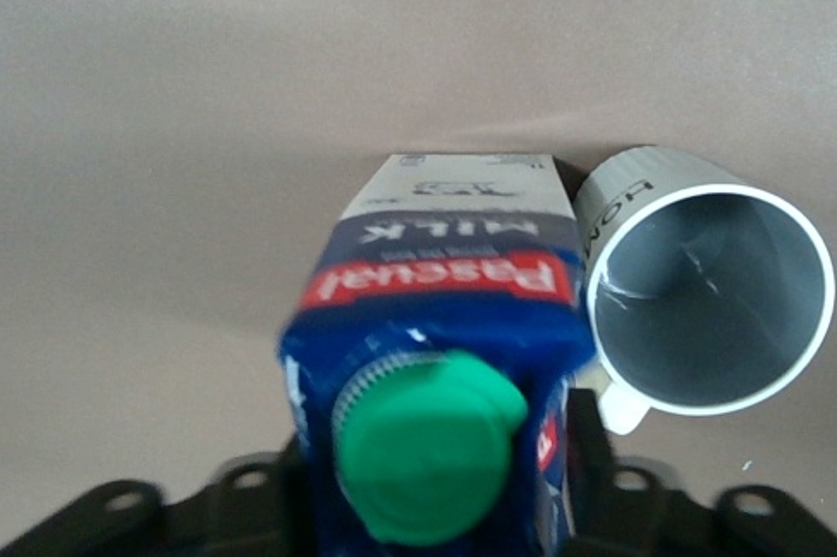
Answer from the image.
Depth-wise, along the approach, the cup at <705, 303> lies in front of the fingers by 11.5 cm.
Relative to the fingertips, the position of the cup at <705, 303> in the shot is higher.
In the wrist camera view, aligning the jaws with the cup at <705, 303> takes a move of 9.7 cm right and 0.7 cm up.
